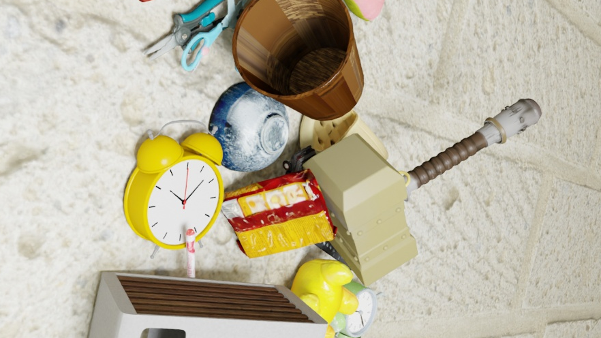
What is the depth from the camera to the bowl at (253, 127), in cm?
76.5
